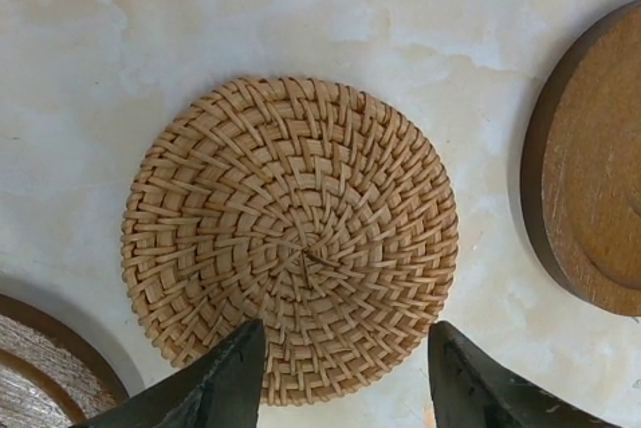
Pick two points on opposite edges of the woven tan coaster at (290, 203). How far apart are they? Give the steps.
Physical size: about 9.7 cm
Edges: (136, 177), (445, 298)
Size in the image = sqrt((445 - 136)^2 + (298 - 177)^2) = 332 px
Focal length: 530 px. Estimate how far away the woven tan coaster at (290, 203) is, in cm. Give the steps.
Depth = focal length * physical size / size in the image = 530 * 9.7 / 332 = 15.5 cm
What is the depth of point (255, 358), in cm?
13.8
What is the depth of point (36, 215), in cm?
13.4
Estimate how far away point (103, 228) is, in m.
0.14
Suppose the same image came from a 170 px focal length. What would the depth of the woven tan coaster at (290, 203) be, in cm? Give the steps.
Depth = focal length * physical size / size in the image = 170 * 9.7 / 332 = 5.0 cm
